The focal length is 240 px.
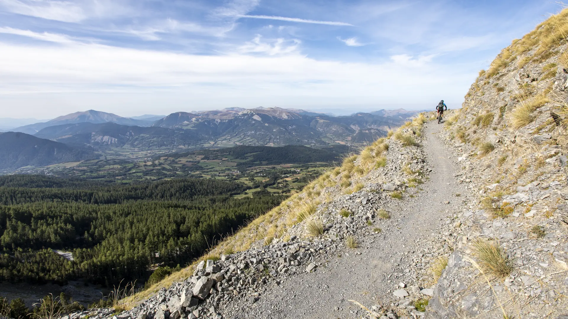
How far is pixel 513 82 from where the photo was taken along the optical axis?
14484mm

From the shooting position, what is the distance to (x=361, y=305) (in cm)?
559

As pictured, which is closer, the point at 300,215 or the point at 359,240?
the point at 359,240

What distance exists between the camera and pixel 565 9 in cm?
1603

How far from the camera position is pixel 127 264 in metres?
69.9

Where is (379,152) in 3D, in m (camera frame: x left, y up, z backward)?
(-7.70, 0.54, -18.94)

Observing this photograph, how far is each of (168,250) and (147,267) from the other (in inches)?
360

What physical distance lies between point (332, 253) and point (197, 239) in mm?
73662

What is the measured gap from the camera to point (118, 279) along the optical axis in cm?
6956

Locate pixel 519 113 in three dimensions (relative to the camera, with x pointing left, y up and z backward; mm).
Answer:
(-10439, 2022, -10414)

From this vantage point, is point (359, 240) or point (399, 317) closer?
point (399, 317)

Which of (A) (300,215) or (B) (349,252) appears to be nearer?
(B) (349,252)

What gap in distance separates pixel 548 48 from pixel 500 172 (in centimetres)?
1059

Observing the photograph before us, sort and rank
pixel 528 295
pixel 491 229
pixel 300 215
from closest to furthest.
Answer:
1. pixel 528 295
2. pixel 491 229
3. pixel 300 215

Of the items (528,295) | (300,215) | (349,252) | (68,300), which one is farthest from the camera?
(68,300)

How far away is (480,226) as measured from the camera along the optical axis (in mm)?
6598

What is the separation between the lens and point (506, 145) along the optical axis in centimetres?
1102

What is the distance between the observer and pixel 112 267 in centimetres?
7075

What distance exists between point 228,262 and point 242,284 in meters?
1.02

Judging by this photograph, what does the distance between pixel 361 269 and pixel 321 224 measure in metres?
2.72

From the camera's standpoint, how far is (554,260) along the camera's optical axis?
4.18 metres

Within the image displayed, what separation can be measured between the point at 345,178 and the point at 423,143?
7253mm

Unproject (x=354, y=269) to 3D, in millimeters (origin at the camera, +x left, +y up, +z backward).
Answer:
(-2150, -3349, -7172)
